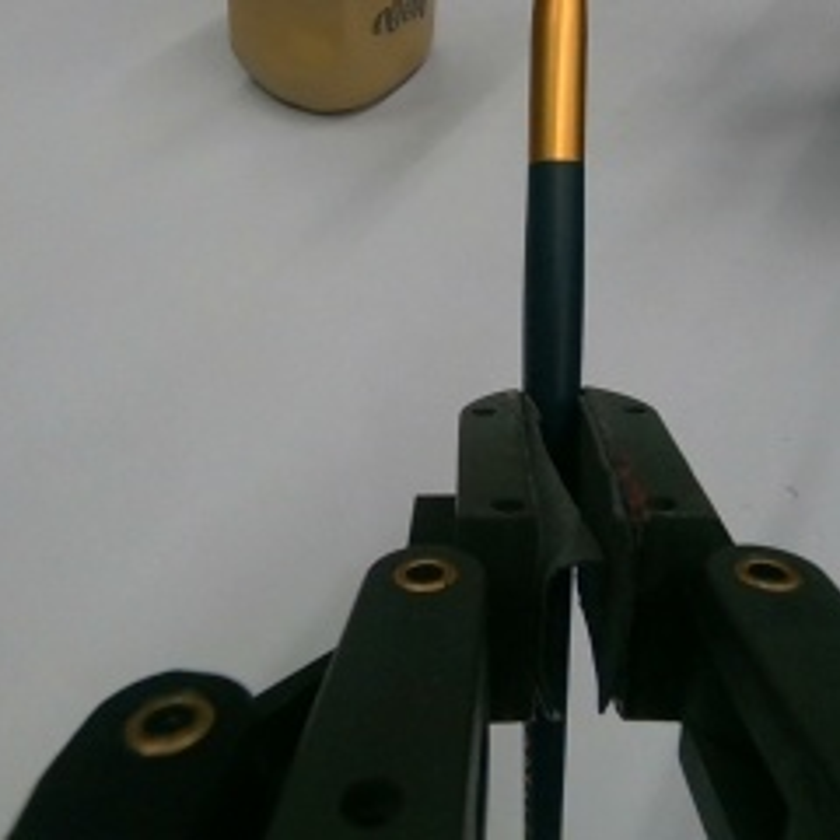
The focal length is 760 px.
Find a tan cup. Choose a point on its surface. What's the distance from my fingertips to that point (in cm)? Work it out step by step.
Where the fingertips would meet: pixel (541, 471), depth: about 11.4 cm
Tan cup: pixel (330, 54), depth: about 28.0 cm
Ahead = object depth - fingertip depth = 28.0 - 11.4 = 16.6 cm
Right of the fingertips: about -6.4 cm
Down from the fingertips: about -14.3 cm
Distance = sqrt(ahead^2 + right^2 + down^2) = sqrt(16.6^2 + (-6.4)^2 + (-14.3)^2) = 22.8 cm
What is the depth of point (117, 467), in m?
0.212
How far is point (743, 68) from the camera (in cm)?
33.8
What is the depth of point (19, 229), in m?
0.263
